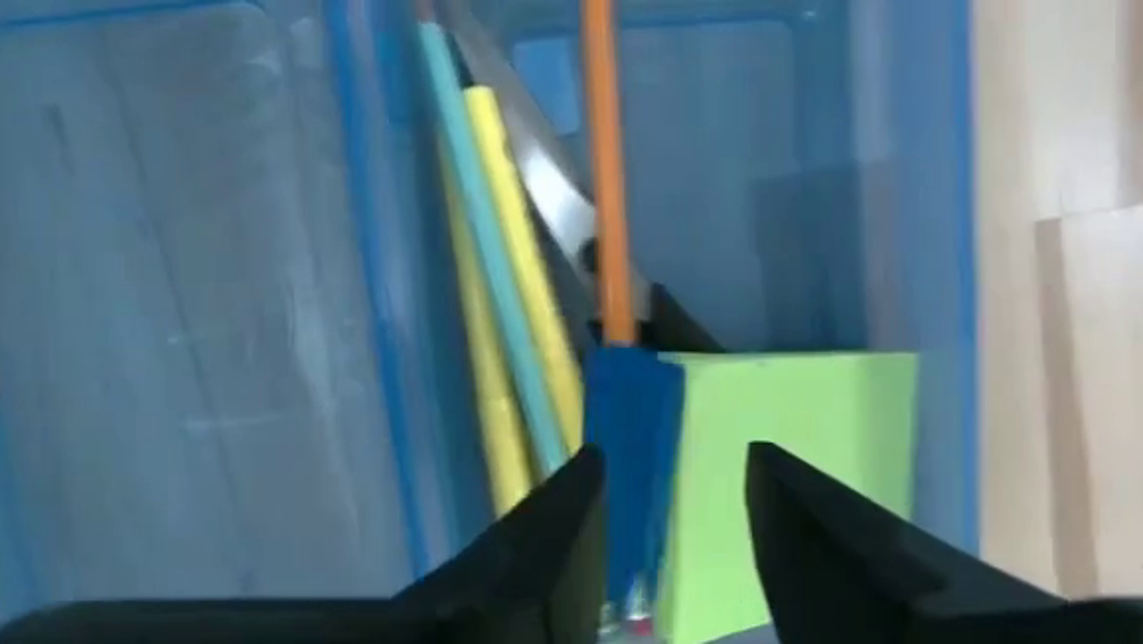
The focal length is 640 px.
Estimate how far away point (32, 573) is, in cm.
18.2
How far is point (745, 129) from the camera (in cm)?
18.4
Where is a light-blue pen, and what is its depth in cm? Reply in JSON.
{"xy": [498, 255], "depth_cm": 16.9}
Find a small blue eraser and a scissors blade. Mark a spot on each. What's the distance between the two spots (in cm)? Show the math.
Small blue eraser: at (630, 455), depth ≈ 16.3 cm
Scissors blade: at (541, 168), depth ≈ 17.4 cm
Difference in the image plane ≈ 8.0 cm
Depth difference = 17.4 − 16.3 = 1.1 cm
Total distance = √(difference in the image plane² + depth difference²) = √(8.0² + 1.1²) = 8.1 cm
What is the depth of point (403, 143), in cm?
17.5
